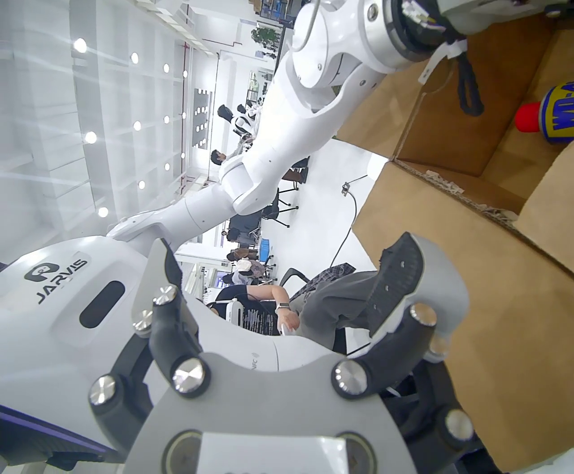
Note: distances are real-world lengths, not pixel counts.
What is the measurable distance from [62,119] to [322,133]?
5.321 m

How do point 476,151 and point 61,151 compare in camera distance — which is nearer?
point 476,151

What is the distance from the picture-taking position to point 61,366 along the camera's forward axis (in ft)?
0.658

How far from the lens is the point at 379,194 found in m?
0.297

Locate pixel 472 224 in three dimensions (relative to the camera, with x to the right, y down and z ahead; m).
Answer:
(0.163, -0.008, 0.167)

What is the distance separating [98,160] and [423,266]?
18.909 ft

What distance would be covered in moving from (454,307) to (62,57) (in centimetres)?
562.2

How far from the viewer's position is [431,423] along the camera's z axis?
58 millimetres

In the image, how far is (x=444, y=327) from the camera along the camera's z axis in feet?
0.230

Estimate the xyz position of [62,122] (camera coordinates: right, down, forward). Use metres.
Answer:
(-3.720, -1.941, 3.508)

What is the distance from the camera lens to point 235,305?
1.034 metres

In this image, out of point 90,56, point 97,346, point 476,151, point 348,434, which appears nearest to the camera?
point 348,434

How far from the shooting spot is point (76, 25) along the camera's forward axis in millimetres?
3187

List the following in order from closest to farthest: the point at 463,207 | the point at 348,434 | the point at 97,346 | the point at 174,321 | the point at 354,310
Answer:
1. the point at 348,434
2. the point at 174,321
3. the point at 463,207
4. the point at 97,346
5. the point at 354,310

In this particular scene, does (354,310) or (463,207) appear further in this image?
(354,310)

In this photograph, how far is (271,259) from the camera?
4.476 meters

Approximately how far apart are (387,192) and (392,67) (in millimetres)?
145

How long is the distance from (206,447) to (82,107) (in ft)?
18.589

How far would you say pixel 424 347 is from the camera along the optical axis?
0.202 ft

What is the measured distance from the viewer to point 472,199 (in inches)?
7.26

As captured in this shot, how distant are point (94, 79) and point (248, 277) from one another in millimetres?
4725

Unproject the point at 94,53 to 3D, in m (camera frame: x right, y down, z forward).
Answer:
(-3.333, -3.332, 3.623)

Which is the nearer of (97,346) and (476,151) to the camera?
(97,346)
